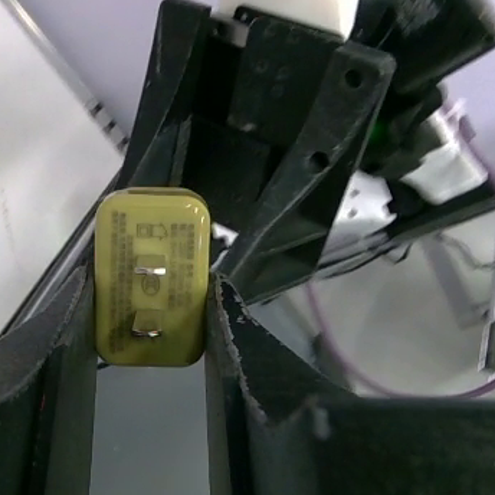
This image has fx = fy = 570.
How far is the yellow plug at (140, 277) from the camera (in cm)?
13.2
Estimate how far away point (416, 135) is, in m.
0.359
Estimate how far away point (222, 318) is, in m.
0.111
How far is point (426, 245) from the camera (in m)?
0.803
